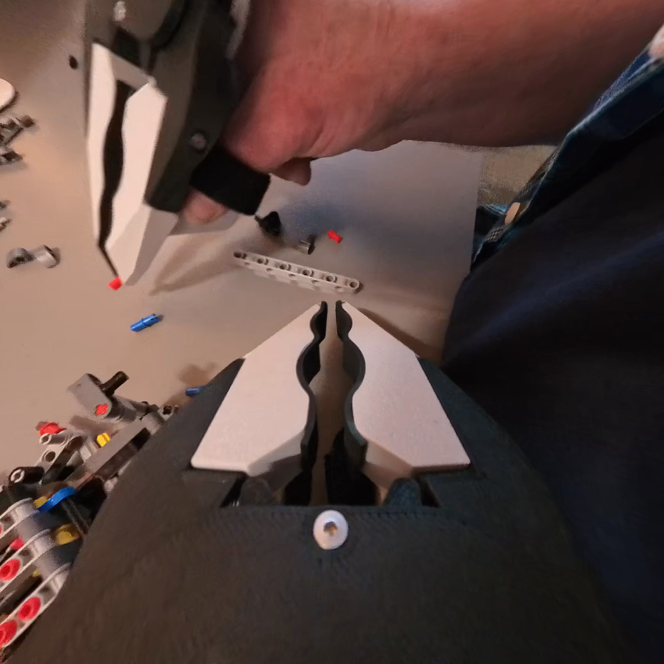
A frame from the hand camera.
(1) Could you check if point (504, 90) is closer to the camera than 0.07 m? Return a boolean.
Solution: False
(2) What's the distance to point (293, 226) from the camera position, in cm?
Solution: 21.2 cm.
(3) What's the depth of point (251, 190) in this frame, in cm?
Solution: 13.6 cm.
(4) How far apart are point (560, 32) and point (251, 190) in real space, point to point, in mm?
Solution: 161 mm.
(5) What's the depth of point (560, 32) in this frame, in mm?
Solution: 132 mm.
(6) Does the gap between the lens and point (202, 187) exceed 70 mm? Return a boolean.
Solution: True
